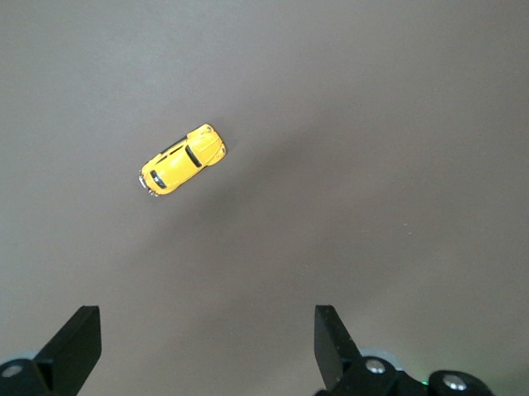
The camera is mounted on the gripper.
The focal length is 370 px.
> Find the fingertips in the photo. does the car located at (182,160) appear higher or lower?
higher
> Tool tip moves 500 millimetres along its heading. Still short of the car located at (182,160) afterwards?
no
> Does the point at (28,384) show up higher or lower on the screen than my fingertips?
lower
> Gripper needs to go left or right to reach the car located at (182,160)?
left
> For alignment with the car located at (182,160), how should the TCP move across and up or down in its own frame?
47 millimetres left / 55 millimetres up
